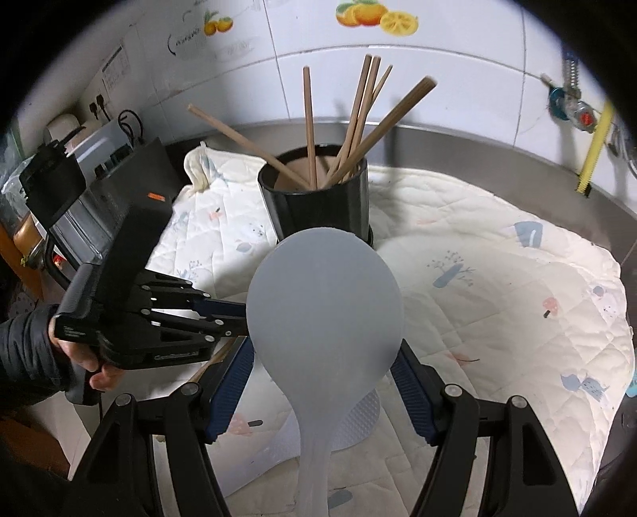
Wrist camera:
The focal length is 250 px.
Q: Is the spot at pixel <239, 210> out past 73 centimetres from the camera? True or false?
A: False
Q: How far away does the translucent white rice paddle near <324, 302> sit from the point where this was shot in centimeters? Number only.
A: 10.5
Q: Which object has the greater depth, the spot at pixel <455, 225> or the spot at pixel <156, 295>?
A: spot at pixel <455, 225>
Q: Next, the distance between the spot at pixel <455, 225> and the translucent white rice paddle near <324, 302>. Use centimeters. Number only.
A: 25.4
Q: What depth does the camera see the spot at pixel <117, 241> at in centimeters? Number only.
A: 10.0
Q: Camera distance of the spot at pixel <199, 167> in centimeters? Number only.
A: 40.5
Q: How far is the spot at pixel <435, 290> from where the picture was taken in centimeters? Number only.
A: 23.1
